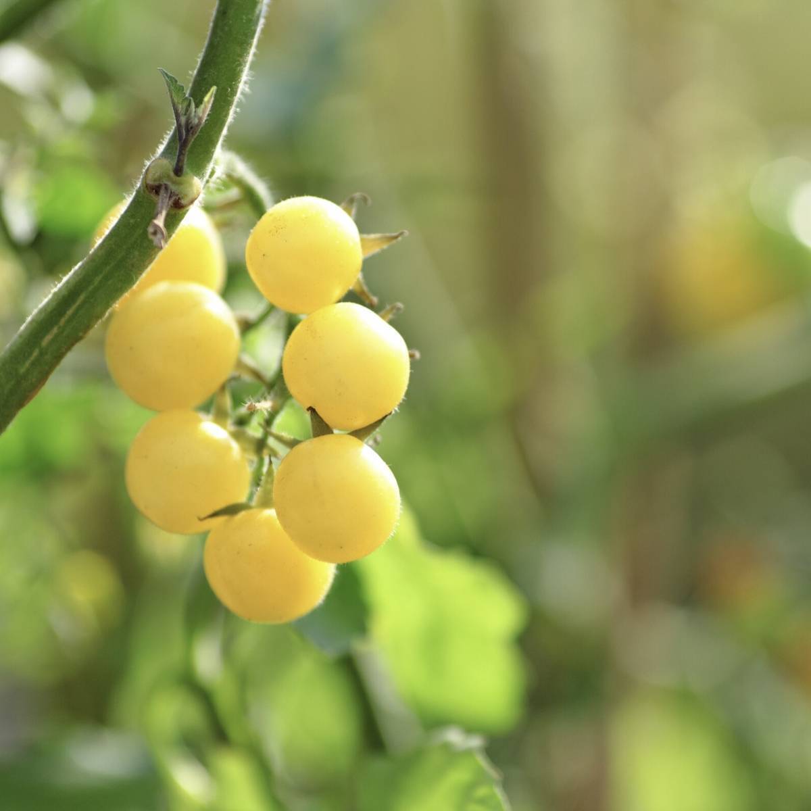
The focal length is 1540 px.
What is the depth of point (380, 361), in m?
0.205
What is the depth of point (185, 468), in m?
0.216
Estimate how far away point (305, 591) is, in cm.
21.9
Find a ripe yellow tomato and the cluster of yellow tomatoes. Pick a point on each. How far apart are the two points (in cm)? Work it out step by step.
Ripe yellow tomato: pixel (173, 345), depth ≈ 22.2 cm
Cluster of yellow tomatoes: pixel (317, 372), depth ≈ 20.5 cm
Difference across the image ≈ 2.2 cm
Depth difference = 22.2 - 20.5 = 1.7 cm
Distance = √(difference across the image² + depth difference²) = √(2.2² + 1.7²) = 2.8 cm
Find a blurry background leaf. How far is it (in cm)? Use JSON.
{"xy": [446, 632], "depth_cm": 32.4}
